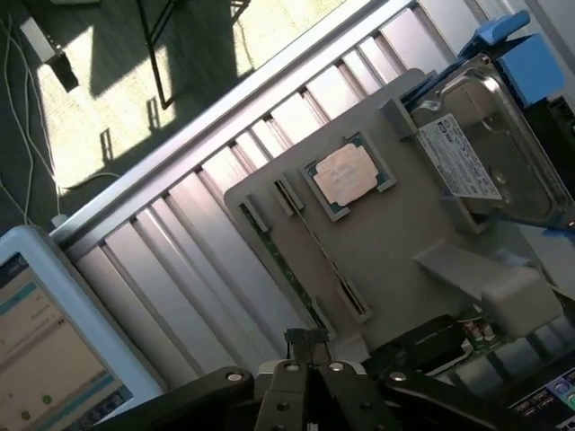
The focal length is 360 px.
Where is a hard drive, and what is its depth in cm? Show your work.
Position in the image: (480, 143)
Endpoints: (444, 79), (525, 223)
Size in pixels = √((525 − 444)² + (223 − 79)²) = 165 px
Real size ≈ 9.8 cm
Distance from the camera = focal length × real size / size in pixels = 360 × 9.8 / 165 = 21.4 cm
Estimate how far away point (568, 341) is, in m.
0.32
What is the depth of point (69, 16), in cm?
115.3
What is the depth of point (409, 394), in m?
0.09
